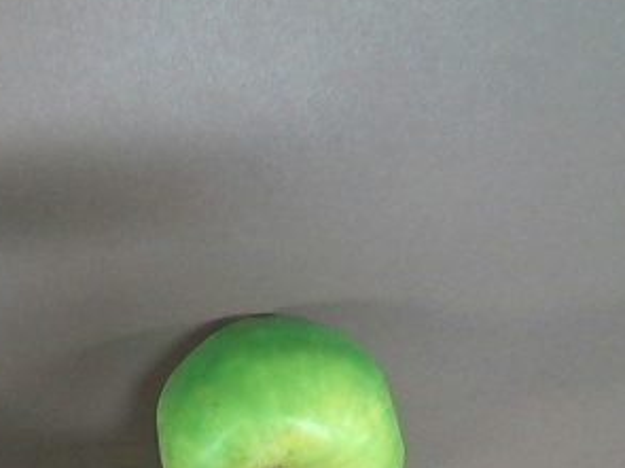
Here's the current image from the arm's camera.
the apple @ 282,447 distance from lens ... 0.235 m
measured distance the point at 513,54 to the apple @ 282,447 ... 0.154 m
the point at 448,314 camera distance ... 0.306 m
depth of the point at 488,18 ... 0.293 m
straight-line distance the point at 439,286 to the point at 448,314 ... 0.011 m
